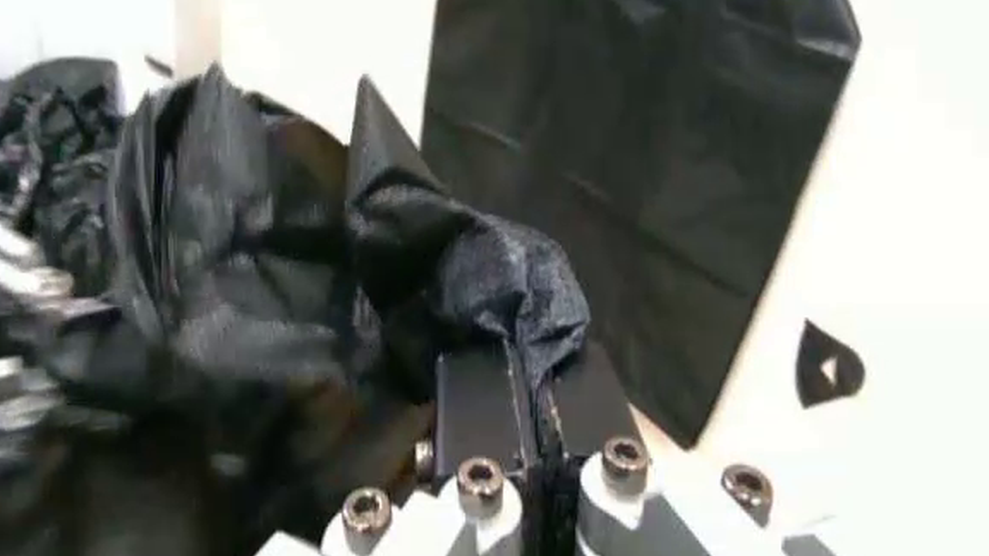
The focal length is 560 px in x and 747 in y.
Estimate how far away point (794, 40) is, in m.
0.357
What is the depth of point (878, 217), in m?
0.372
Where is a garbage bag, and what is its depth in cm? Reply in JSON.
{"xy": [641, 67], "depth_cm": 41.6}
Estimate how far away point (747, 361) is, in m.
0.446
